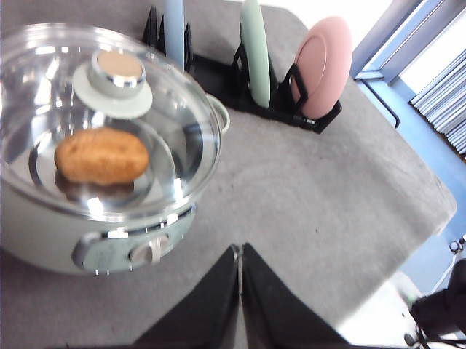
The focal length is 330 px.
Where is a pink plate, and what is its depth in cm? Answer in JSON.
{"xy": [322, 59], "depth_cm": 63.4}
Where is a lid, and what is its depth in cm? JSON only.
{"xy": [73, 79], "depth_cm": 29.8}
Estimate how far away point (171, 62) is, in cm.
41.6
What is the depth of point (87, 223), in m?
0.267
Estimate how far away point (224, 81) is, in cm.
69.9
